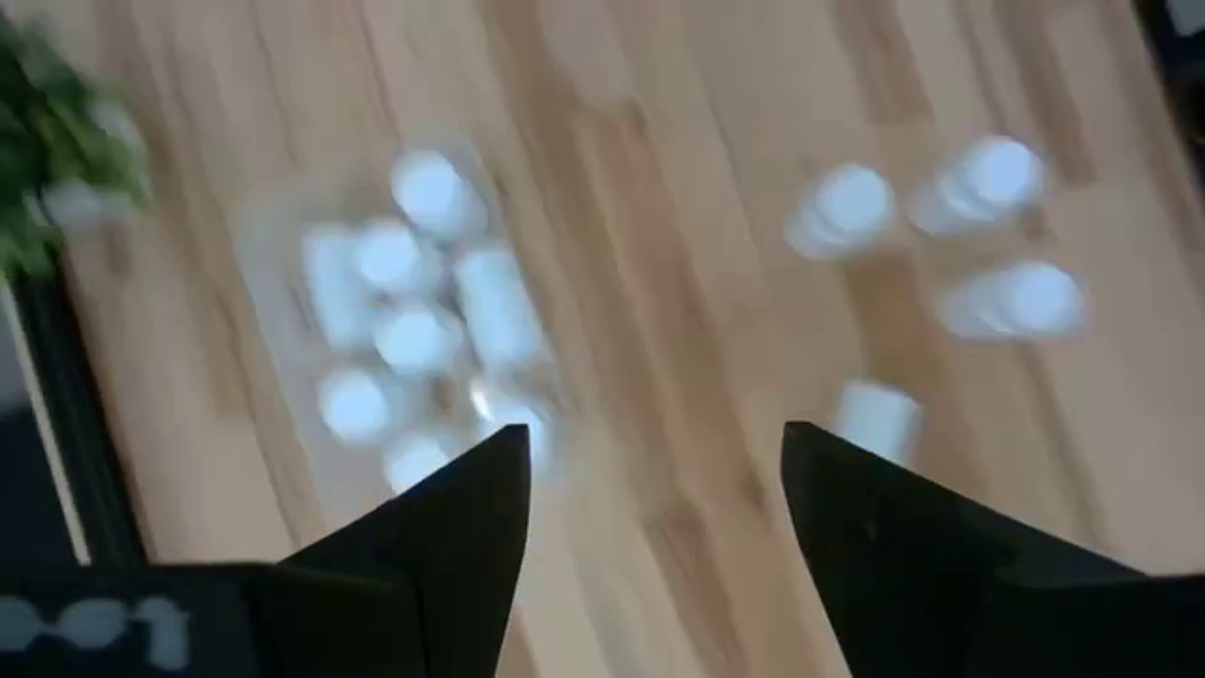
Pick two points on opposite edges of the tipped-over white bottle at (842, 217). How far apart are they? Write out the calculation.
Physical size ~ 4.3 cm
Opposite edges: (813, 188), (869, 244)
Apparent size = sqrt((869 - 813)**2 + (244 - 188)**2) = 79 px
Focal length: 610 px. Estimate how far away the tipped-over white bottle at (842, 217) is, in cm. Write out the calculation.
Distance = focal length * physical size / apparent size = 610 * 4.3 / 79 = 33.2 cm
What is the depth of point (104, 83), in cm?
41.2
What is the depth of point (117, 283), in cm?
40.6
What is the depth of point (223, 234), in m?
0.405
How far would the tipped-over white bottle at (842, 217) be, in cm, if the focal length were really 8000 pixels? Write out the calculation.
Distance = focal length * physical size / apparent size = 8000 * 4.3 / 79 = 435.4 cm
